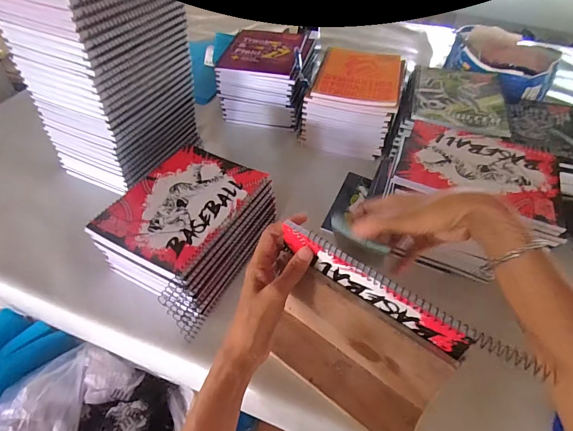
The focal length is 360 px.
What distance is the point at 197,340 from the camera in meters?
0.446

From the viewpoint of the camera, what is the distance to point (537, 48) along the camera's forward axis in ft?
2.454

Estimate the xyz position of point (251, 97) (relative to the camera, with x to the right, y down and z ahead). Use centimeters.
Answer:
(-6.8, -22.8, 69.9)

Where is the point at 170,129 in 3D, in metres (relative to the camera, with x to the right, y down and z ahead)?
(-0.199, -0.147, 0.621)

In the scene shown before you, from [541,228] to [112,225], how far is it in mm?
500

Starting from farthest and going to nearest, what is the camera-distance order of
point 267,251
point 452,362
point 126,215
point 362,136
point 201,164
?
point 362,136, point 201,164, point 126,215, point 267,251, point 452,362

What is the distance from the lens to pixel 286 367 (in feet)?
1.368

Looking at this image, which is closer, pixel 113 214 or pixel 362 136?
pixel 113 214

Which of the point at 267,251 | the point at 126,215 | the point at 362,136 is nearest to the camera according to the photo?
the point at 267,251

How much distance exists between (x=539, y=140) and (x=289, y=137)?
1.398ft

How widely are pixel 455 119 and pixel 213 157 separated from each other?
0.387 meters

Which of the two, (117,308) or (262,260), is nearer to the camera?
(262,260)

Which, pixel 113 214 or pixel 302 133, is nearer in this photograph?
pixel 113 214

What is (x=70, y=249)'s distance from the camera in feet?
1.721

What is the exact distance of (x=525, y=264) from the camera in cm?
29.6

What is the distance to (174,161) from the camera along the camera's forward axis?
523mm

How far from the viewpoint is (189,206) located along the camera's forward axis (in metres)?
0.469

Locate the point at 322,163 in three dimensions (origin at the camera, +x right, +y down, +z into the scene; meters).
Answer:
(0.066, -0.094, 0.663)

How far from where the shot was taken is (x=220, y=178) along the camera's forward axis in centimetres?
50.6

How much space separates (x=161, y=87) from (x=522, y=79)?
24.99 inches

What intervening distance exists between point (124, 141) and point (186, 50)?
0.176 metres

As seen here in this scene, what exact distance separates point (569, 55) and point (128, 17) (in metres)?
1.226

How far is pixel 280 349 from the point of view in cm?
42.9
